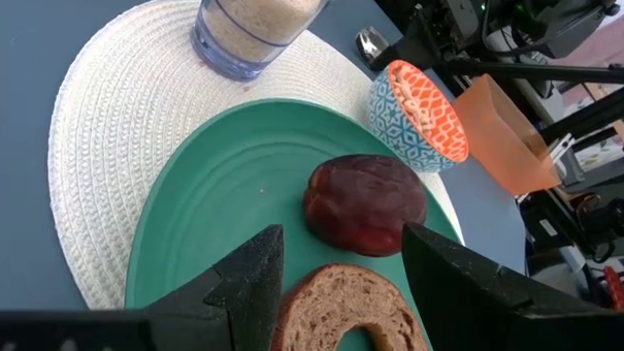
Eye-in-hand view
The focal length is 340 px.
What depth would a depth sensor at the camera report for the spot at pixel <93, 41>? Use mm. Number only.
197
the depth at the dark red fruit near <366, 202>? Use mm. Number only.
199
Measure the straight-line distance from the spot at pixel <113, 263> to the dark red fruit near <366, 202>. Use mm. Number only.
134
How far from the camera would you say the bagel near <354, 318> is? Use mm. Number only.
186
The spot at pixel <248, 246> closer than the spot at pixel <171, 92>? True or false?
True.
I want to know how far the spot at pixel <116, 41> is from the camera. Use mm. Number only.
207
Estimate how far from the lens the spot at pixel <109, 163> is. Use mm. Number only.
170
